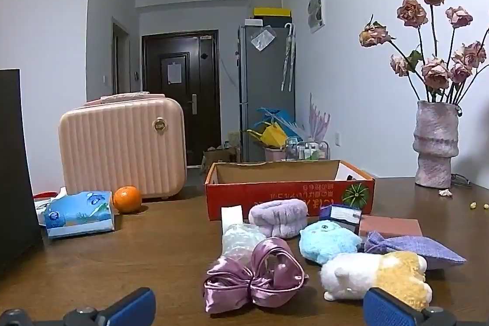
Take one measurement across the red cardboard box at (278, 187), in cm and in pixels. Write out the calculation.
True span ≈ 32.1 cm
Edges: (206, 191), (374, 184)
Apparent span = sqrt((374 - 206)^2 + (191 - 184)^2) = 168 px
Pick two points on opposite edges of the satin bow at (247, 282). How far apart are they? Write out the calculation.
True span ≈ 10.4 cm
Edges: (205, 299), (298, 262)
Apparent span = sqrt((298 - 205)^2 + (299 - 262)^2) = 100 px
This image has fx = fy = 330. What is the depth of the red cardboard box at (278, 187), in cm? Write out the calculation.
Distance from the camera = focal length * true span / apparent span = 330 * 32.1 / 168 = 63.1 cm
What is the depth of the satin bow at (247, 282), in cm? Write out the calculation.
Distance from the camera = focal length * true span / apparent span = 330 * 10.4 / 100 = 34.3 cm
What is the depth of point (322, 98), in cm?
236.4
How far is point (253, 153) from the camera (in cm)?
331.6
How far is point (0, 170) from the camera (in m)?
0.408
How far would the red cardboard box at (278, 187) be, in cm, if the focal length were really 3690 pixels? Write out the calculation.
Distance from the camera = focal length * true span / apparent span = 3690 * 32.1 / 168 = 705.1 cm
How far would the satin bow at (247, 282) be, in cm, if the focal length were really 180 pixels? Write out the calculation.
Distance from the camera = focal length * true span / apparent span = 180 * 10.4 / 100 = 18.7 cm
